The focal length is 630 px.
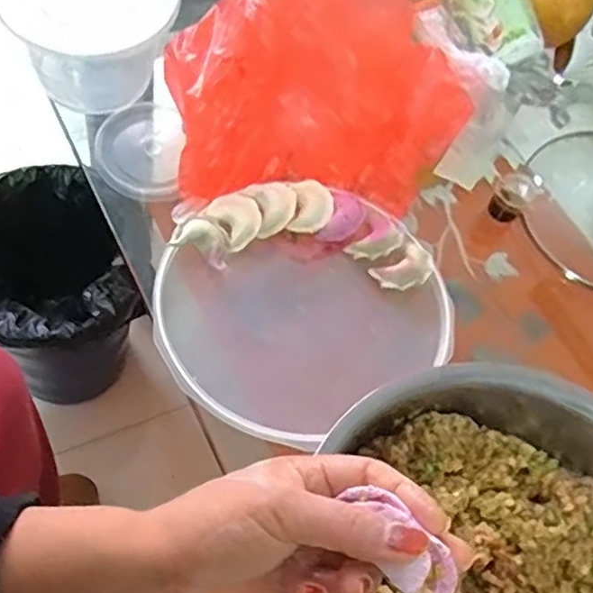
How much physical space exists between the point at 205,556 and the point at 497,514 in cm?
27.4

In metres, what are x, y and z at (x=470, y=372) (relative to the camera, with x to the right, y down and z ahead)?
(0.115, 0.056, 0.459)

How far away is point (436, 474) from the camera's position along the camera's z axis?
0.477 metres

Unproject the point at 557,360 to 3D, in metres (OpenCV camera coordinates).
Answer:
(0.298, 0.085, 0.817)

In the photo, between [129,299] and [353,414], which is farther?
[129,299]

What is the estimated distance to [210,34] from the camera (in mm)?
648

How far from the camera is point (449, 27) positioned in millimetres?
711

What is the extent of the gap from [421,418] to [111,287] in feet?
1.402

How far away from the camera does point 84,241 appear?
90.4 centimetres

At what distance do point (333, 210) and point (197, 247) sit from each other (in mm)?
136

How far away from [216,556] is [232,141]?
1.450ft

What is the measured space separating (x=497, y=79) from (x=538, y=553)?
0.427m

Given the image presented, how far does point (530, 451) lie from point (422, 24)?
433mm

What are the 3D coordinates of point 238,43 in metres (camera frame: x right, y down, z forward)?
(-0.060, -0.218, 0.632)

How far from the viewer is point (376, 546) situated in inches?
10.01

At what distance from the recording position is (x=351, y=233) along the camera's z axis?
640 mm

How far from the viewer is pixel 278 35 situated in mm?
619

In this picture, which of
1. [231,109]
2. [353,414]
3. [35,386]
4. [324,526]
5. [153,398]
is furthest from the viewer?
[153,398]

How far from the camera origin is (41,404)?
88.9 centimetres

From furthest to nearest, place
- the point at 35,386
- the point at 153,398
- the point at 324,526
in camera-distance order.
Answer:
the point at 153,398, the point at 35,386, the point at 324,526

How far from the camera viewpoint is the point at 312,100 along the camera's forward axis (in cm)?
63.9

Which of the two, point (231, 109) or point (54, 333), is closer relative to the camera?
point (231, 109)

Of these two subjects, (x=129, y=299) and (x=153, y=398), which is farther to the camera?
(x=153, y=398)
